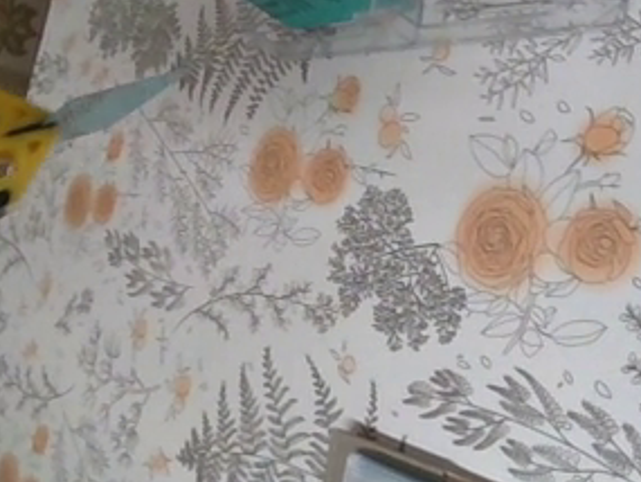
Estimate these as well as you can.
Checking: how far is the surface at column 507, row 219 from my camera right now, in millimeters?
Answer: Roughly 340 millimeters from the viewpoint.
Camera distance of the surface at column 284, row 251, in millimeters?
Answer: It's about 434 millimeters away.
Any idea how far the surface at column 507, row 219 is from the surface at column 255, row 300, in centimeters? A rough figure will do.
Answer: About 15 centimeters apart.
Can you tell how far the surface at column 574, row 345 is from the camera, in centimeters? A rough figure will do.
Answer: Depth: 31 centimeters.
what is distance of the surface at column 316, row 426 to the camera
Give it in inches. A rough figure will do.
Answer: About 16 inches from the camera.
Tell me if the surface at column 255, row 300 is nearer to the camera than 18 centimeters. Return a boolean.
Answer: false
